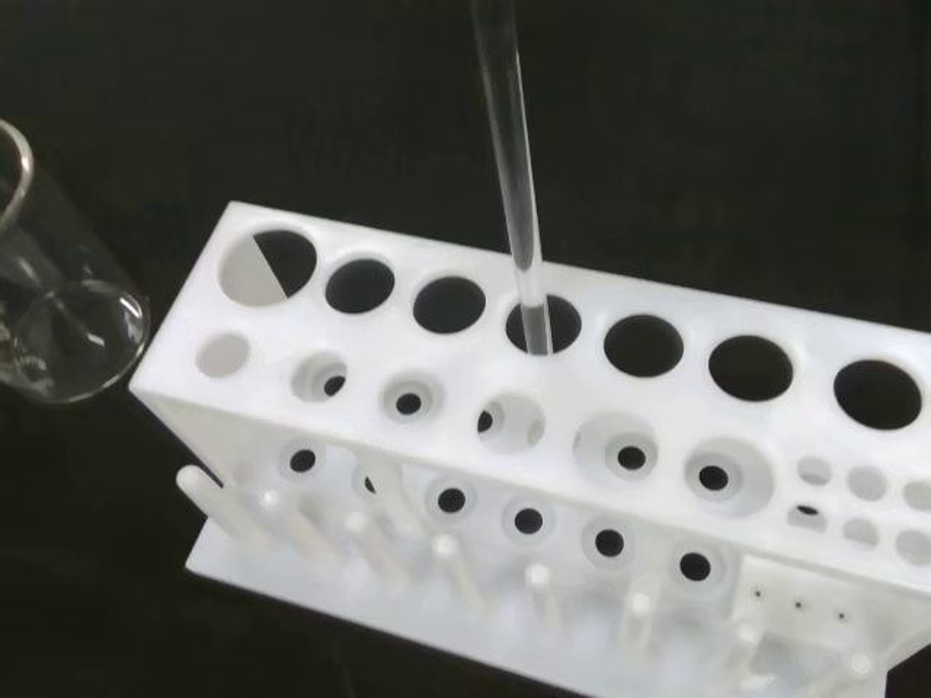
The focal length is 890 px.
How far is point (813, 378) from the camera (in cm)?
23.2
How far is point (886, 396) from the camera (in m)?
0.325
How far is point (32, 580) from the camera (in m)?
0.323
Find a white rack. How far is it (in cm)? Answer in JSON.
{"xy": [584, 479], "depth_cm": 22.5}
